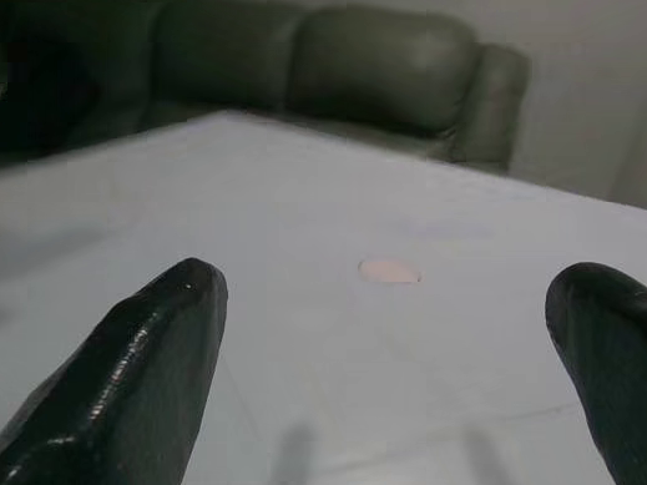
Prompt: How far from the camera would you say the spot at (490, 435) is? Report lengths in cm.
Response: Somewhere near 25.1 cm.

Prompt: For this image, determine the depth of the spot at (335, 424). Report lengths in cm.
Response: That's 24.6 cm.

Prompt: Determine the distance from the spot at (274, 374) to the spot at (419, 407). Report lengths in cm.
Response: About 7.9 cm, straight-line.

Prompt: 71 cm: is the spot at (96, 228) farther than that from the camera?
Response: nope

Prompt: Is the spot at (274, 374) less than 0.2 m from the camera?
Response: nope

